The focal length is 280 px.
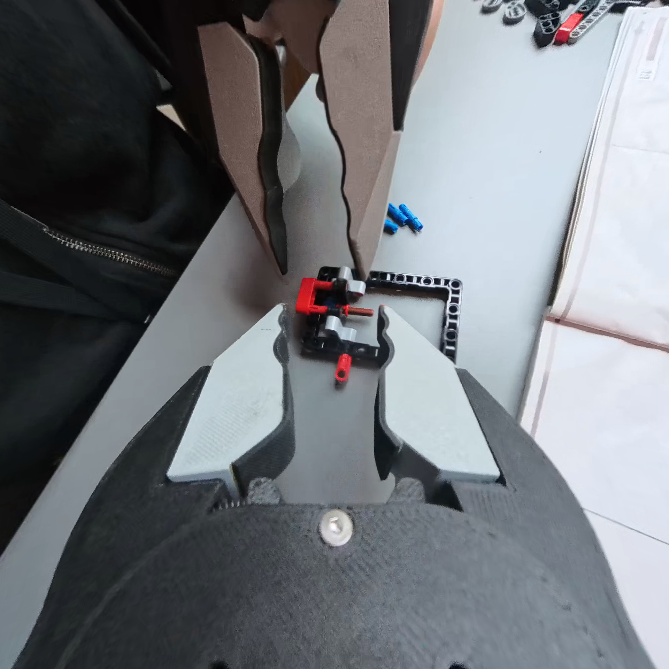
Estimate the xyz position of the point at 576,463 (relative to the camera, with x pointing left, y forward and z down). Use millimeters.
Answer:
(-110, 127, 59)

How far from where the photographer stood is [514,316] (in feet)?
0.521

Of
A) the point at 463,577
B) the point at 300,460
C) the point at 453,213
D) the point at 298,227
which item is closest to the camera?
the point at 463,577

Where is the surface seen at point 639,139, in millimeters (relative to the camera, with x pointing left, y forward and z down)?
(-190, 175, -121)

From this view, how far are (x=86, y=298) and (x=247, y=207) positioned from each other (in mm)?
129

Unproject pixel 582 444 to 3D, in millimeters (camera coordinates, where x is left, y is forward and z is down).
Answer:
(-114, 129, 51)

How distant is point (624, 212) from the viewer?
157 millimetres

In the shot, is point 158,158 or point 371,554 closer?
point 371,554

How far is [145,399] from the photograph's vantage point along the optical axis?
192 mm

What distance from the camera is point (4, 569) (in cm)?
17.2

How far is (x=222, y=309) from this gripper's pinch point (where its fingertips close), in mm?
96

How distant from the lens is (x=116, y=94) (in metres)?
0.181

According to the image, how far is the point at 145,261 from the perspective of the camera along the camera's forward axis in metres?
0.206

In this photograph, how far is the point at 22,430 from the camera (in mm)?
161

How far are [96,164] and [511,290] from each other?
0.869 feet

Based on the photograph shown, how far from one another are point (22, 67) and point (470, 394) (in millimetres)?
255

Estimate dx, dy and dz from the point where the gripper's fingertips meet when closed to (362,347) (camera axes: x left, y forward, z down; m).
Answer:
(-0.017, 0.012, 0.022)

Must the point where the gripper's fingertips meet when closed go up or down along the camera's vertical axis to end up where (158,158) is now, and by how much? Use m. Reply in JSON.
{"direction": "up", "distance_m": 0.126}

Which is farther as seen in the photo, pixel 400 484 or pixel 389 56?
pixel 389 56

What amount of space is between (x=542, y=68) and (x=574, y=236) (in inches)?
6.39

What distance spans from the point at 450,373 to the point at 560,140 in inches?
8.25

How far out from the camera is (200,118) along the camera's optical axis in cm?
12.5

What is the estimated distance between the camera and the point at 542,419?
13.6 cm

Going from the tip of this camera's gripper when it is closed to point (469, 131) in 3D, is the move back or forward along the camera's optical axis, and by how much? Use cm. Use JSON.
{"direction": "forward", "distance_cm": 5.6}

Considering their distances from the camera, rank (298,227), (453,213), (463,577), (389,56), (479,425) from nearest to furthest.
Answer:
(463,577)
(479,425)
(389,56)
(453,213)
(298,227)

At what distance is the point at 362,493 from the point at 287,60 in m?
0.328
